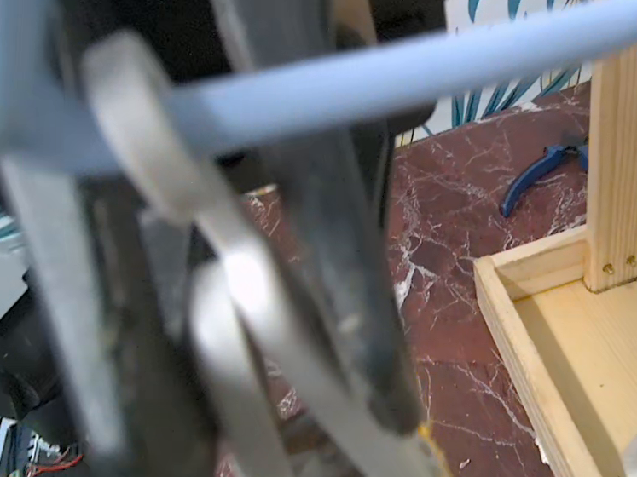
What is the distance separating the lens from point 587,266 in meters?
0.46

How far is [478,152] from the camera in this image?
0.67 meters

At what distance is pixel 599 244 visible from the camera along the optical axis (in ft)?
1.46

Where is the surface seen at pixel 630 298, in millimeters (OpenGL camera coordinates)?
(270, -48, -461)

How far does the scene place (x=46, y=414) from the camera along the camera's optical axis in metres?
0.48

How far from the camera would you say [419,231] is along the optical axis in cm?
60.4

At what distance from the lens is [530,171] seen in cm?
59.4

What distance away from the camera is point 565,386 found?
0.42m

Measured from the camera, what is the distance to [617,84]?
358 mm

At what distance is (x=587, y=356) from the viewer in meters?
0.43
